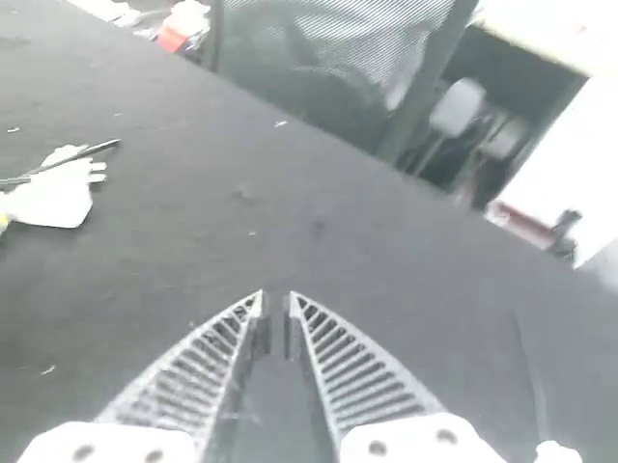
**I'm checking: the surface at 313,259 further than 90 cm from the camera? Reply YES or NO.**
NO

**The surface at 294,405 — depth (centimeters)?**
approx. 28.7 cm

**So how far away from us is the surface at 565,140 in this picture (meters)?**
approx. 1.308 m

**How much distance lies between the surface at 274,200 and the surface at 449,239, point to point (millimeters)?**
approx. 180 mm

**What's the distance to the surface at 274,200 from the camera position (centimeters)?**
approx. 41.9 cm

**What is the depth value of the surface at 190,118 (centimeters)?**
approx. 47.6 cm

